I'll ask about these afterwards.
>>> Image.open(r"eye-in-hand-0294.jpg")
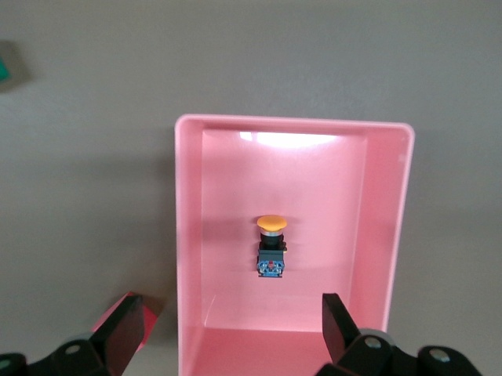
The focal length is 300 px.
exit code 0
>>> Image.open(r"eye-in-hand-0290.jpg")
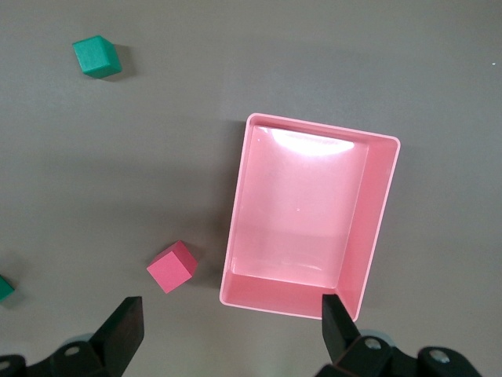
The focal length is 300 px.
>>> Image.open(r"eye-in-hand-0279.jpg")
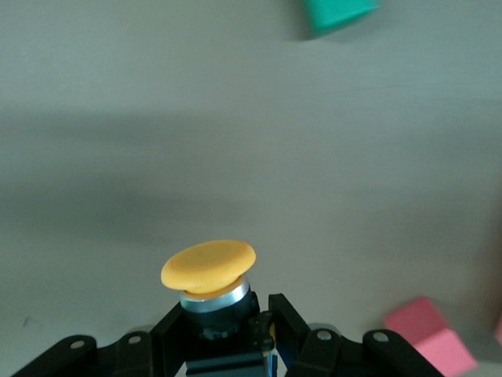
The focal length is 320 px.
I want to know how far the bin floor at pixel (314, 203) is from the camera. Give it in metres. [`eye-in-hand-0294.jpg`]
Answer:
0.417
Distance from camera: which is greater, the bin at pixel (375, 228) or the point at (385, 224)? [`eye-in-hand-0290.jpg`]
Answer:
point at (385, 224)
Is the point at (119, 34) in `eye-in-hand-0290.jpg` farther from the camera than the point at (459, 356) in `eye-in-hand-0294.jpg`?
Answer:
Yes.
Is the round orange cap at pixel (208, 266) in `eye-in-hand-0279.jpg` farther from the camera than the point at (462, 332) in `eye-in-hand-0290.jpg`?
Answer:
No.
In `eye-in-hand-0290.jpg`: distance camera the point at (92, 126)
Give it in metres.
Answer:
0.560
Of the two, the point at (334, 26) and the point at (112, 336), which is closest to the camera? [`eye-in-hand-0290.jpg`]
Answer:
point at (112, 336)
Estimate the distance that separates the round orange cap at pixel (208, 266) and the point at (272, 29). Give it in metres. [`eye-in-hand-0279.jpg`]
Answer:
0.268
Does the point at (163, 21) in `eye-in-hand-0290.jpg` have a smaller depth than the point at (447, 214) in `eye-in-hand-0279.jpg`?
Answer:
No.
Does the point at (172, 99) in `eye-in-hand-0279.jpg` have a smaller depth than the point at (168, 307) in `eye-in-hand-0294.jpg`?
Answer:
Yes.
